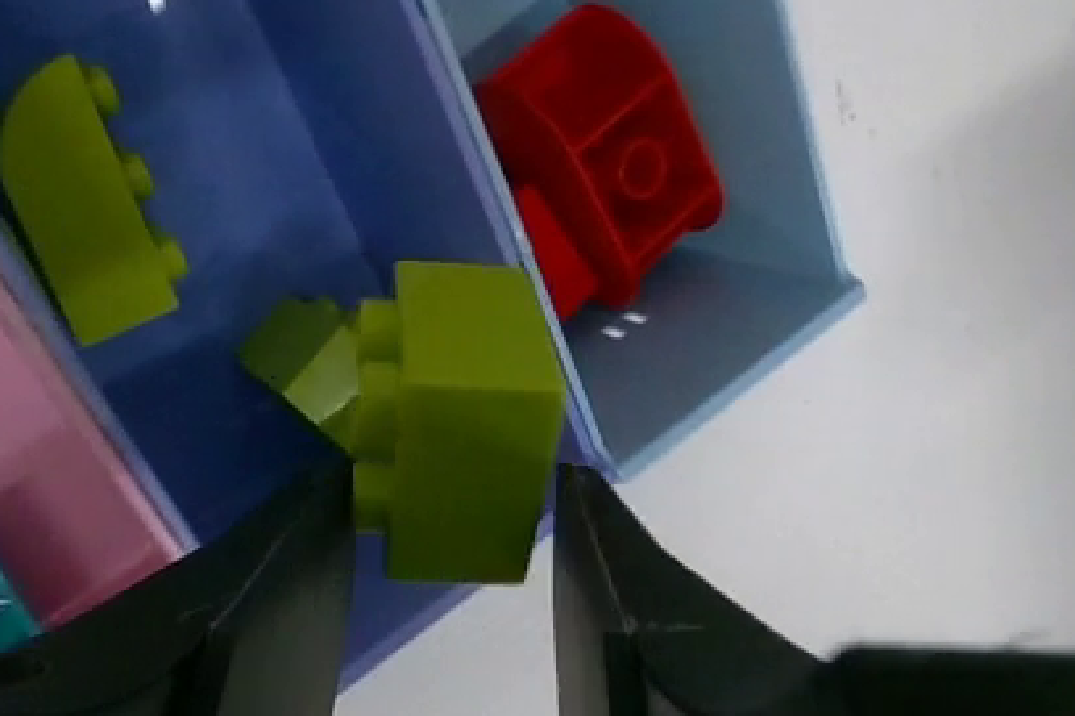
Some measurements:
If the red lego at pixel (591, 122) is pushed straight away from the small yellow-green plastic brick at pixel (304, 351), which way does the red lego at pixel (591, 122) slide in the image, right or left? right
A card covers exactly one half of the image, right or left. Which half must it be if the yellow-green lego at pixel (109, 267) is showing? right
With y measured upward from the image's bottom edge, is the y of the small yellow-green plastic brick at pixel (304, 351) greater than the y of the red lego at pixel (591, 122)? no
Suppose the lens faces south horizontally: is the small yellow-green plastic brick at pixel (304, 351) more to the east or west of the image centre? east
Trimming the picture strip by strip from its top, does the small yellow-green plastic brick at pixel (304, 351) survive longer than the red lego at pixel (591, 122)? yes
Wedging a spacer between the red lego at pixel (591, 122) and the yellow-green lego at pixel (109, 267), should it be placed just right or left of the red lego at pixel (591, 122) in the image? left
